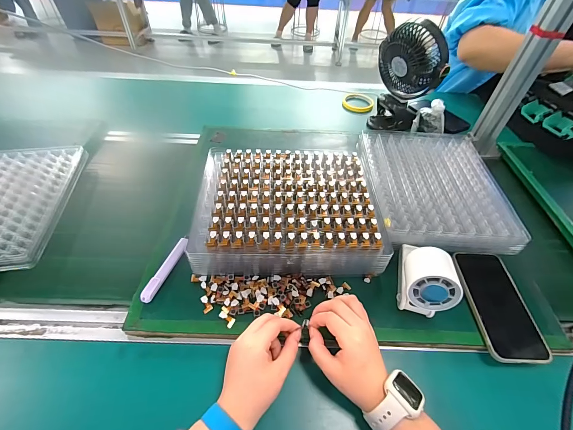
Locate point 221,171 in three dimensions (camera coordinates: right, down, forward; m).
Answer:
(-0.111, -0.073, 0.494)

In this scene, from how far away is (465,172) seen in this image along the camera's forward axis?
0.580m

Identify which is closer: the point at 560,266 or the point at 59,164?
the point at 560,266

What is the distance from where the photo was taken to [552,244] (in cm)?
54.5

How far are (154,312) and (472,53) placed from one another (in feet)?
3.345

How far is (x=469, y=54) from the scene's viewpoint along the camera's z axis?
83.8cm

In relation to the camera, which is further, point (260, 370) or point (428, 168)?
point (428, 168)

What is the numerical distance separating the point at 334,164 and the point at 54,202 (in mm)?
505

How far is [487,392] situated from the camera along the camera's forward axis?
0.376 meters

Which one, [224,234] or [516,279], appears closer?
[224,234]

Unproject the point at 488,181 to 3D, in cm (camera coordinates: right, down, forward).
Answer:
(38.7, -6.4, 55.8)

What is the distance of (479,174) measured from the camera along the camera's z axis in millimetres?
575

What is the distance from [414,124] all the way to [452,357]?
23.42 inches

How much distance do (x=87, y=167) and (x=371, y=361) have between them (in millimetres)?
630

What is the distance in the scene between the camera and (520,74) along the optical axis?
1.862 feet

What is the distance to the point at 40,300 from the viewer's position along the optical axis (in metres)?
0.422

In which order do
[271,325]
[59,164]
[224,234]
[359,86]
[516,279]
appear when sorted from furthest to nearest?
[359,86] → [59,164] → [516,279] → [224,234] → [271,325]

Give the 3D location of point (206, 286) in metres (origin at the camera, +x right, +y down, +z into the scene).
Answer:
(-0.116, 0.103, 0.422)

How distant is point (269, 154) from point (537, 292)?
0.479 m

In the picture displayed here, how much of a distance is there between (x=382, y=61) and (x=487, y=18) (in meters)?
0.339

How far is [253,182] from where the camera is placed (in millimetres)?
481

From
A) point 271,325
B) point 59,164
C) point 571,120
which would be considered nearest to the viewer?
point 271,325

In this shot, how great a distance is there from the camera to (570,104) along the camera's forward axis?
2.281ft
